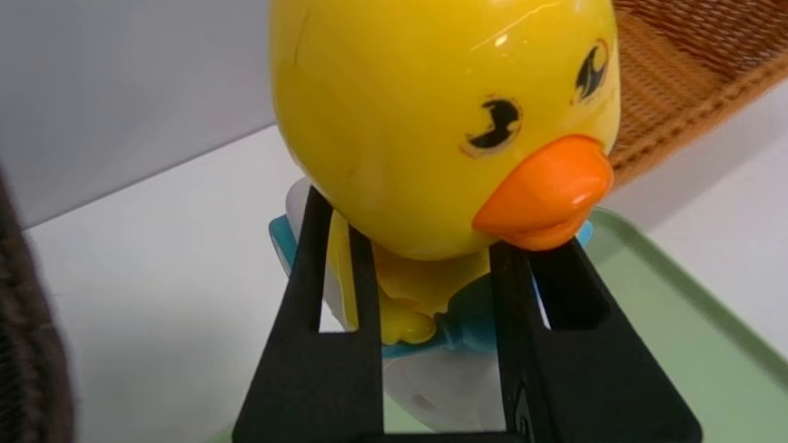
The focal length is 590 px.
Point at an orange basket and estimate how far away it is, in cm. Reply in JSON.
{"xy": [728, 20], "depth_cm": 45.0}
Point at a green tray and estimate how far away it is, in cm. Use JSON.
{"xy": [781, 433], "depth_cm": 29.1}
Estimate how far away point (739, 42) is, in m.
0.444
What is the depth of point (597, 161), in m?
0.100
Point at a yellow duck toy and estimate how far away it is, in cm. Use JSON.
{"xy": [446, 27], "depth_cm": 8.8}
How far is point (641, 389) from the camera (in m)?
0.089
